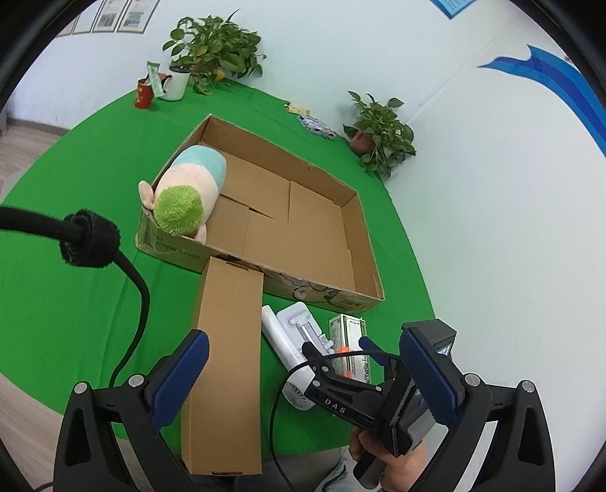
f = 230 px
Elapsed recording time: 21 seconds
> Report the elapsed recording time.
The elapsed recording time is 21 seconds.
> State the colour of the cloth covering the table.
The cloth covering the table is green.
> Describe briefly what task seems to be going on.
Handling items on a table with handheld grippers.
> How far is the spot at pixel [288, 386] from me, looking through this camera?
0.285 m.
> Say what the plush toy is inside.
The plush toy is inside the open cardboard box.
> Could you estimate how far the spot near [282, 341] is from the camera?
0.316 m.
